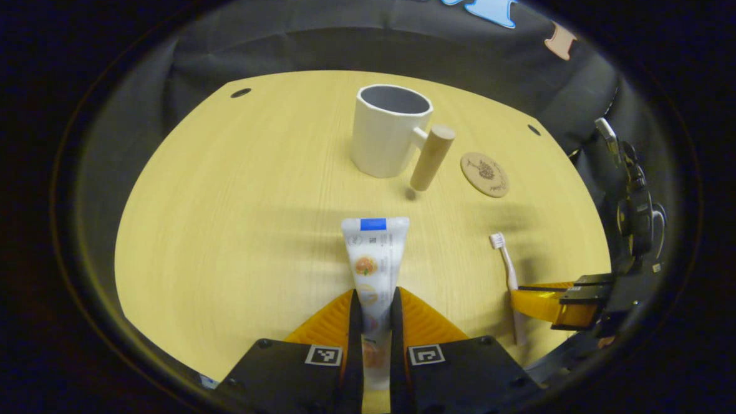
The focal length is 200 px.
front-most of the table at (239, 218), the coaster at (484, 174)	the table
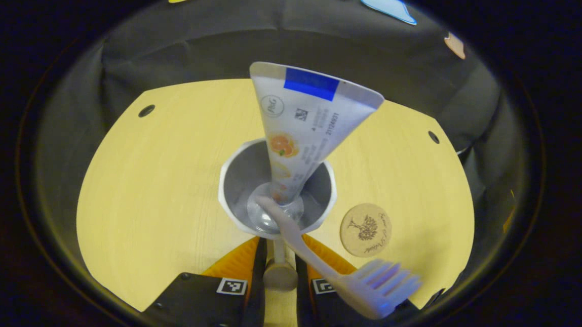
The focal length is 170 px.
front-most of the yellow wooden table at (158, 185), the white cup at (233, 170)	the white cup
